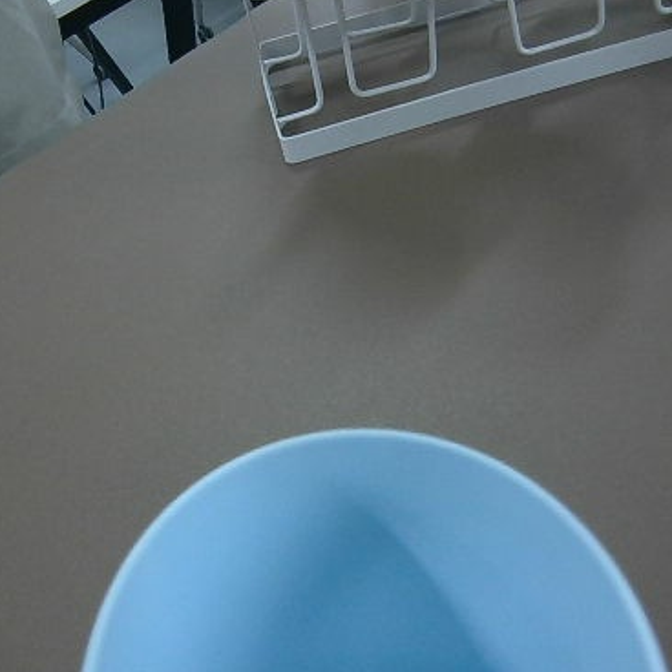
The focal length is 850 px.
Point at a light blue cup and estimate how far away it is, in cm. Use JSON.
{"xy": [364, 605], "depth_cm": 15.7}
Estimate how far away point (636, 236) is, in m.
0.317
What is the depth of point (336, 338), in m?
0.314
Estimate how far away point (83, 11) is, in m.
1.164
